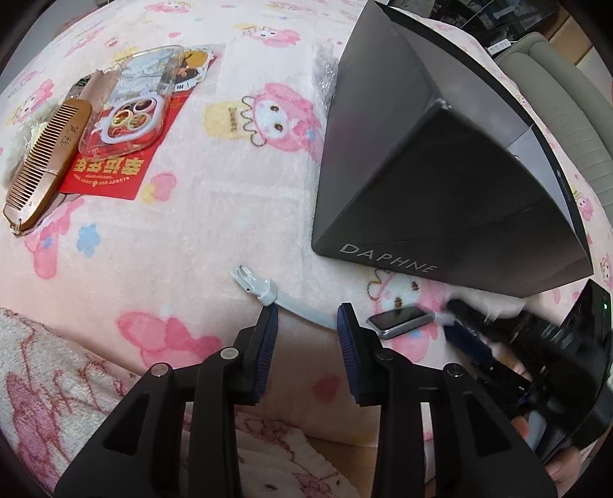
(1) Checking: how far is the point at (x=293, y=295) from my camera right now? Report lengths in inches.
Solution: I'd say 5.0 inches.
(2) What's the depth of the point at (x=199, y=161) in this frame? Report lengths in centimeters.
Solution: That's 13.3 centimeters.
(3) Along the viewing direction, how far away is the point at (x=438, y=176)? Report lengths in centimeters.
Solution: The camera is 6.4 centimeters from the point at (x=438, y=176).
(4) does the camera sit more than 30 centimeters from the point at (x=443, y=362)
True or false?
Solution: False.
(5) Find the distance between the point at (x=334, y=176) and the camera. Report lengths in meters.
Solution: 0.117 meters.
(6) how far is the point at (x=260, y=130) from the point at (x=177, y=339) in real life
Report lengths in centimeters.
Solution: About 14.7 centimeters.
